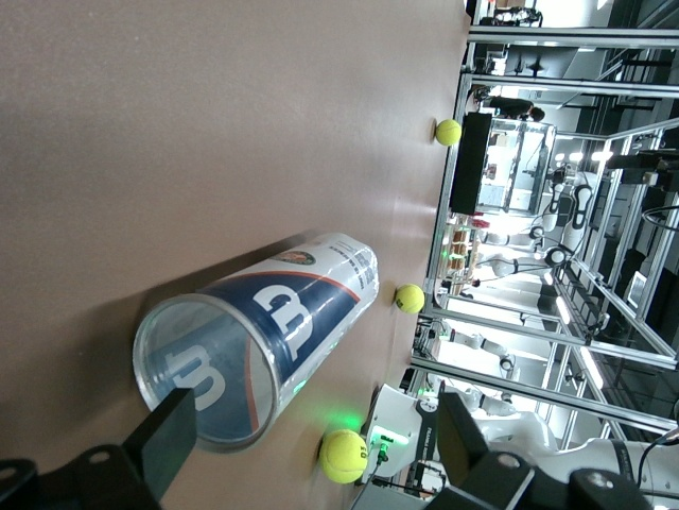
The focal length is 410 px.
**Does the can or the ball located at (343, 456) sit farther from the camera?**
the ball

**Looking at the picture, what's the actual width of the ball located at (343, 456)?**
6.3 cm

